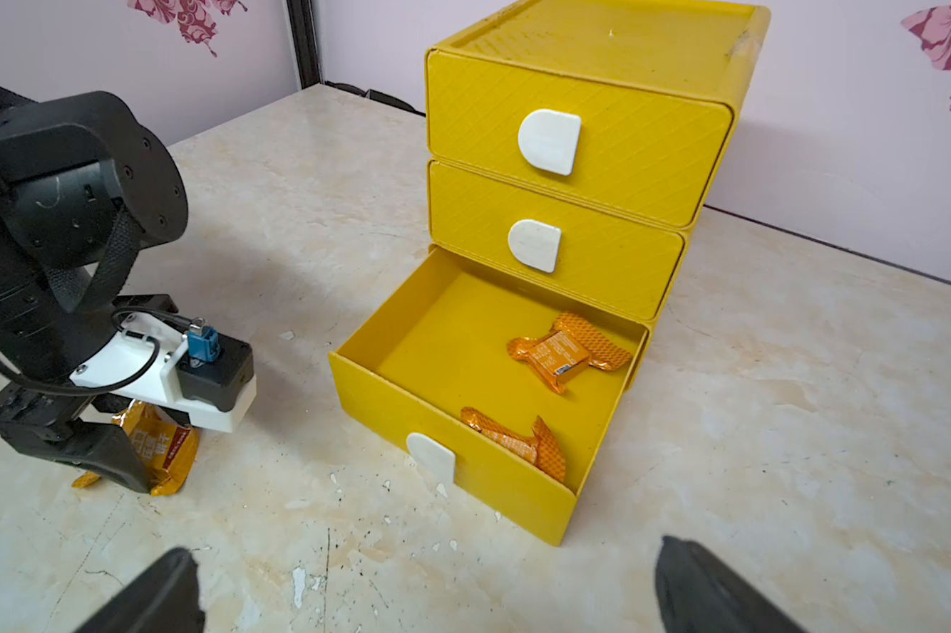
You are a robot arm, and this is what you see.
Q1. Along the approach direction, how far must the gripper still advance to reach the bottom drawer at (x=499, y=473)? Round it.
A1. I'd say 0.16 m.

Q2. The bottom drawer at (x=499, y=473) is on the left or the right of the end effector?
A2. Right, I think.

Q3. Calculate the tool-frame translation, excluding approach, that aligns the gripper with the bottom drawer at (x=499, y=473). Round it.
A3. The gripper should go 0.04 m right and 0.14 m down.

